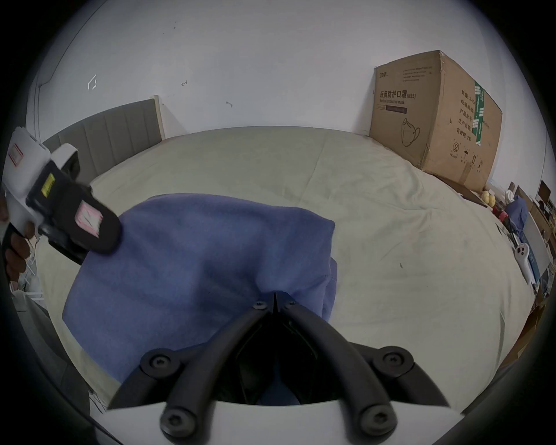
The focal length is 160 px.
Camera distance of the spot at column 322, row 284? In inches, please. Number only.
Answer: 4.7
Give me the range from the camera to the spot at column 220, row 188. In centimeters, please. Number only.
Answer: 26.8
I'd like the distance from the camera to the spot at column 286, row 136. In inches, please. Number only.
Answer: 24.1
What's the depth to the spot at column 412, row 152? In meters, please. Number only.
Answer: 0.479
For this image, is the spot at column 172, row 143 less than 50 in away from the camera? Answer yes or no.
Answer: Yes
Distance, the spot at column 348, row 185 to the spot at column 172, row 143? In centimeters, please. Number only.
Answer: 91.4
